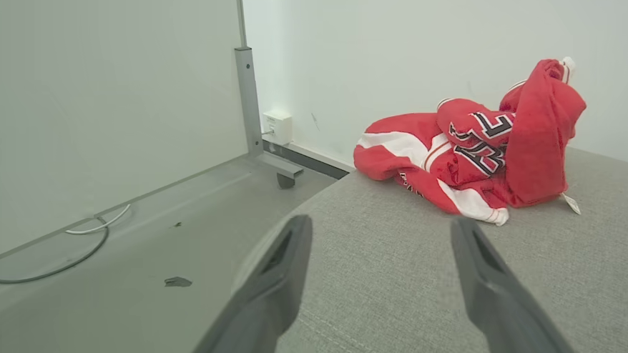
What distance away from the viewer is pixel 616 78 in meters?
0.568

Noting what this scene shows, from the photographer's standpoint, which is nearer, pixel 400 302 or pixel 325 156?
pixel 400 302

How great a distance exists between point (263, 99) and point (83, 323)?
82.1 centimetres

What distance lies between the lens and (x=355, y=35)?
91.5 centimetres

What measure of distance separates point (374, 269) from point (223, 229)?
69.6 centimetres

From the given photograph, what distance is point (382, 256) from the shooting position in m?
0.297

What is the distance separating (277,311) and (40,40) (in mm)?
828

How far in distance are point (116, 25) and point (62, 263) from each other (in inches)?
20.47

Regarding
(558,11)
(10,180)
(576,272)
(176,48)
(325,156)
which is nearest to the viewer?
(576,272)

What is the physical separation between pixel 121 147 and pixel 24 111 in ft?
0.577

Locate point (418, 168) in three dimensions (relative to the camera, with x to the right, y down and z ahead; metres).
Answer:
(0.109, -0.009, 0.352)

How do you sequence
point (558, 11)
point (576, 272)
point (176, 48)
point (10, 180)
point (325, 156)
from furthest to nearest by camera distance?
1. point (325, 156)
2. point (176, 48)
3. point (10, 180)
4. point (558, 11)
5. point (576, 272)

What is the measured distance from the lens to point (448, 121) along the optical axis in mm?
367

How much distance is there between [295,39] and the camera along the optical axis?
3.444 ft

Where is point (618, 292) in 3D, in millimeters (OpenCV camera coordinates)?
(236, 89, 223)

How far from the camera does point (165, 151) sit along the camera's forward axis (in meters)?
0.910

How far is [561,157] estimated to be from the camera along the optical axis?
279mm

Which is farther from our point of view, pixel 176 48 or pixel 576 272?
pixel 176 48

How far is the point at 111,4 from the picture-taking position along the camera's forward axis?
2.507 ft

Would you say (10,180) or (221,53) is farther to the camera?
(221,53)

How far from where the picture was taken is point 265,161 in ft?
3.558

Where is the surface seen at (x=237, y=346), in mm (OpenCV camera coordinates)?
(-15, 34, 68)

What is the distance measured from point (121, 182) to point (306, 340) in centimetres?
74.9
